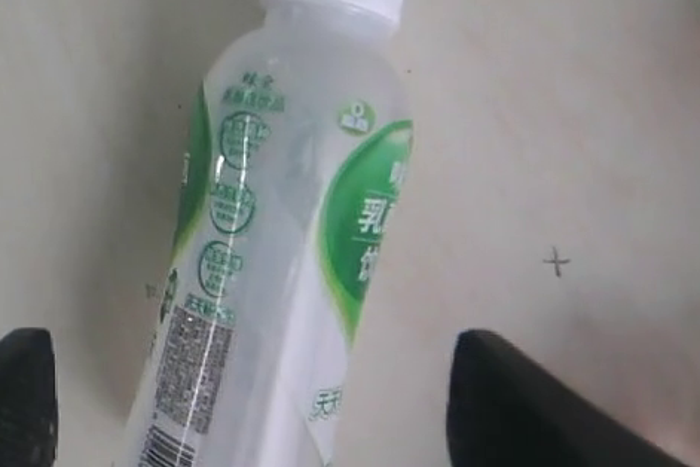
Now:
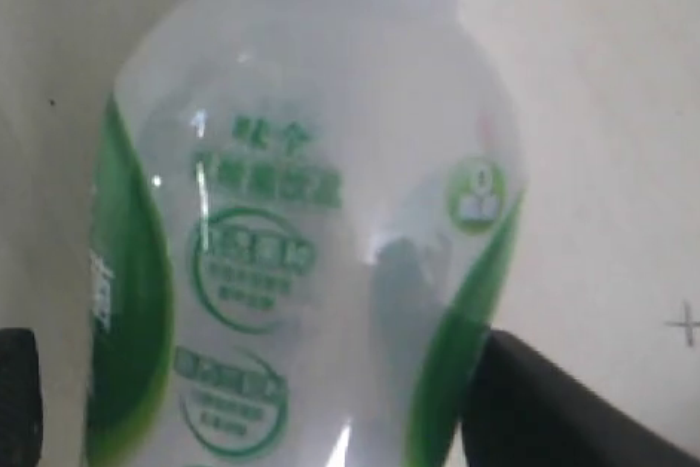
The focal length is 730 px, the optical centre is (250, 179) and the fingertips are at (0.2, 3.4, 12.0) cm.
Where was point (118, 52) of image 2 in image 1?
[208, 62]
